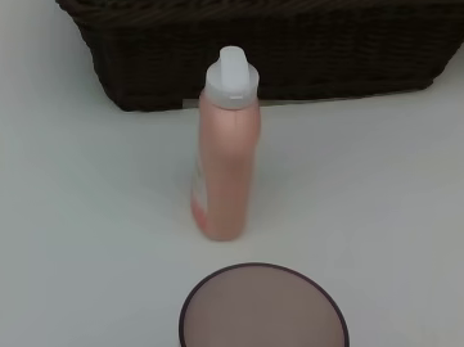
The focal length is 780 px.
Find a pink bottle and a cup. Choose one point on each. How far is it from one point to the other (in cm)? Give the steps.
Pink bottle: pixel (229, 107), depth ≈ 40.8 cm
Cup: pixel (264, 334), depth ≈ 37.0 cm
Offset in the image plane ≈ 11.4 cm
Depth offset = 40.8 - 37.0 = 3.8 cm
Distance = sqrt(offset in the image plane^2 + depth offset^2) = sqrt(11.4^2 + 3.8^2) = 12.0 cm
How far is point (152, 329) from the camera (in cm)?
43.2
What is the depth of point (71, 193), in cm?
49.6
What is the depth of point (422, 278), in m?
0.46
